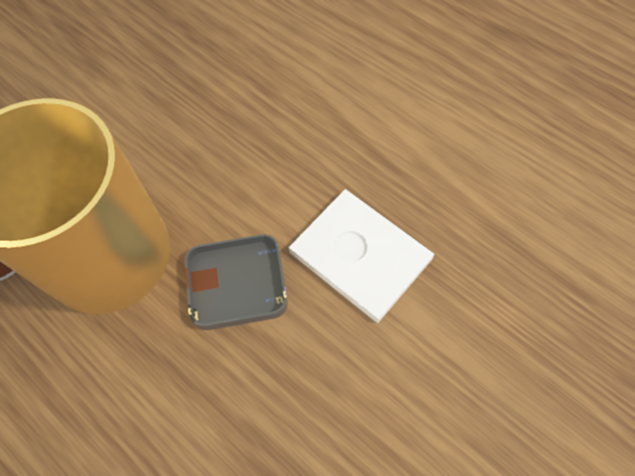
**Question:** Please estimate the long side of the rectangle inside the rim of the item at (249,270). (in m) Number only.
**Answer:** 0.06

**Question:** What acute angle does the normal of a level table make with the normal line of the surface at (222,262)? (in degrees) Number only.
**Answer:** 0

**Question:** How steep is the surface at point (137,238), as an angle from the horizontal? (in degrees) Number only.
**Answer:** 89

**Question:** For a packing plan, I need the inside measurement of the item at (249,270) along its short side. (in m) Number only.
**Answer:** 0.06

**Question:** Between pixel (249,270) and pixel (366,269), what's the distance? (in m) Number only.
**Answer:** 0.08

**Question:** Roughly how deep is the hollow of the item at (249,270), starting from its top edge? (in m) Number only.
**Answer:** 0.01

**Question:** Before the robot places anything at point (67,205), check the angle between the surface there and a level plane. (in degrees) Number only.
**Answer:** 89

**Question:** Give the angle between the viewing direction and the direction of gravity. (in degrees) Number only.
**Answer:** 25

